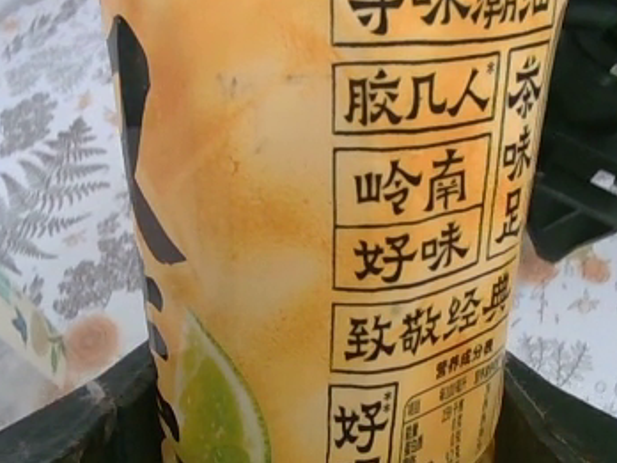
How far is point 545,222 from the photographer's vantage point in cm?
41.3

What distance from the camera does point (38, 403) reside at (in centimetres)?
45.1

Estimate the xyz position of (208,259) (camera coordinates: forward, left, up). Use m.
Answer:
(0.079, 0.011, -0.003)

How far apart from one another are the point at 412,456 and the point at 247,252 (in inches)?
1.35

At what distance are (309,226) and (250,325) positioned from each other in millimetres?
14

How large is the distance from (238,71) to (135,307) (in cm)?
44.0

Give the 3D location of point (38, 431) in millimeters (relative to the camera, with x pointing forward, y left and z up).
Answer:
(87, 34, -25)

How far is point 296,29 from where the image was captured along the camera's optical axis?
0.067 m

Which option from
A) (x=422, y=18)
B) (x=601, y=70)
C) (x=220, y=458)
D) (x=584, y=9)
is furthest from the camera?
(x=601, y=70)

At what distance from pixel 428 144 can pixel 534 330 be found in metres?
0.399

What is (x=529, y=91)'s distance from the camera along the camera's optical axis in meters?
0.078

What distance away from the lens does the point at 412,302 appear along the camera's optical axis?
0.258 ft

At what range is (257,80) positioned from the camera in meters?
0.069

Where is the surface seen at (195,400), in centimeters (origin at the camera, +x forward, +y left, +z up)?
(8.8, 1.4, -2.1)

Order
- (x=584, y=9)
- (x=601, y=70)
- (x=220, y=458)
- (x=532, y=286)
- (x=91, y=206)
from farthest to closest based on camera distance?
1. (x=91, y=206)
2. (x=532, y=286)
3. (x=601, y=70)
4. (x=584, y=9)
5. (x=220, y=458)

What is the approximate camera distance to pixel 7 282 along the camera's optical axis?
403 mm

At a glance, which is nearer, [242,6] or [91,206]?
[242,6]

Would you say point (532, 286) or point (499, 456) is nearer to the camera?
point (499, 456)

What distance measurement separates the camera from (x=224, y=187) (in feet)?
0.245

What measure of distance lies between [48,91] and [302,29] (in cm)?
62.2

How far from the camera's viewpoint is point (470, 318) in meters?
0.085

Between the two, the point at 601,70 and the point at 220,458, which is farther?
the point at 601,70
